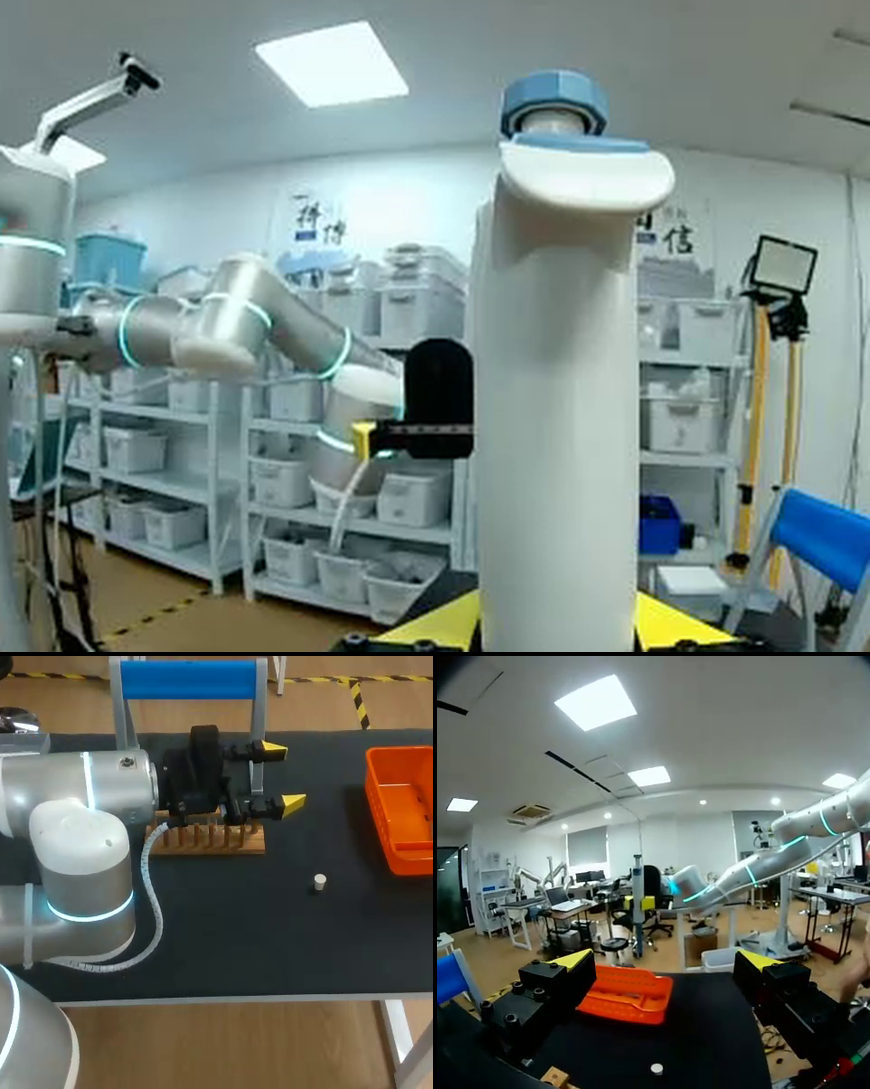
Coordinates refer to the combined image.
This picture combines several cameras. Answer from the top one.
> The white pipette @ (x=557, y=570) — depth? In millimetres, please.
Depth: 80 millimetres.
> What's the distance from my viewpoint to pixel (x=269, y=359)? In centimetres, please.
302.1 centimetres.
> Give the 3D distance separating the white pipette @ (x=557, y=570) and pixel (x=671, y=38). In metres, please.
approx 2.336 metres
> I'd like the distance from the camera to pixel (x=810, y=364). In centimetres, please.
Around 227.0 centimetres.
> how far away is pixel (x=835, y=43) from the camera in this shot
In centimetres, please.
146.5 centimetres, roughly.
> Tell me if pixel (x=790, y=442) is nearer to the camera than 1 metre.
Nope
